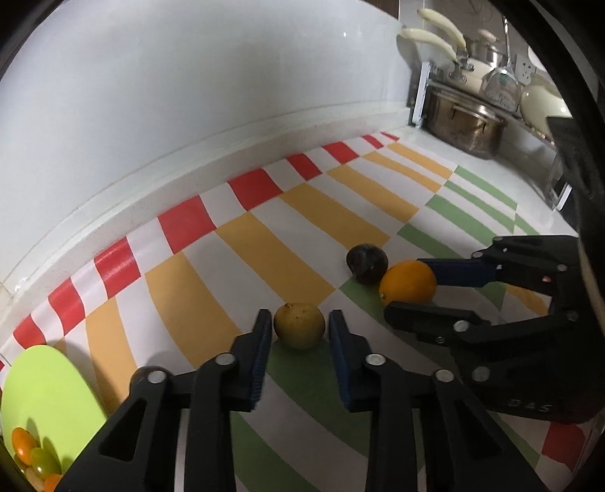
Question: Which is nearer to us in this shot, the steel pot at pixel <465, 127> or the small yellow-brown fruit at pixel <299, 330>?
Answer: the small yellow-brown fruit

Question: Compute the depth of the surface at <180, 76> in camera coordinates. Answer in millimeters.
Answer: 126 millimeters

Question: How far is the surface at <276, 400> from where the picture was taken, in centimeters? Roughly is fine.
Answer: 10 centimeters

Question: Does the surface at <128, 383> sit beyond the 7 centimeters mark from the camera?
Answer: yes

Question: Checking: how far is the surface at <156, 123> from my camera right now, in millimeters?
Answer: 139 millimeters

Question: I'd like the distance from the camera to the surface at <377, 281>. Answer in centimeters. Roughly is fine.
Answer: 14 centimeters

